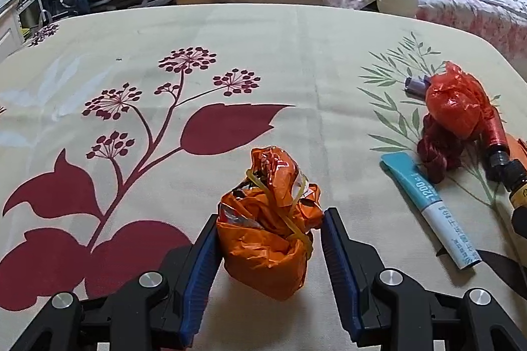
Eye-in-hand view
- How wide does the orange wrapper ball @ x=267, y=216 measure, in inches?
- approx. 1.3 inches
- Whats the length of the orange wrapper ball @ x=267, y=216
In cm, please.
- approx. 5.3 centimeters
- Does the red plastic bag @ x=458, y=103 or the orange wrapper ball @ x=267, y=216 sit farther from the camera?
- the red plastic bag
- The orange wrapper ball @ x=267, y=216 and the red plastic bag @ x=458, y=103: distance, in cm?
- approx. 14.9 centimeters
